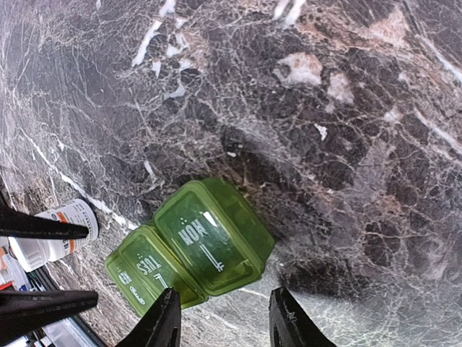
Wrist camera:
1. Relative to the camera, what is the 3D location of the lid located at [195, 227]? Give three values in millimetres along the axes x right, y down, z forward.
(-10, 18, 81)
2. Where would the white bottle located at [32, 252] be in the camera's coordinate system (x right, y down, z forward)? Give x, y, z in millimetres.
(-110, 45, 108)
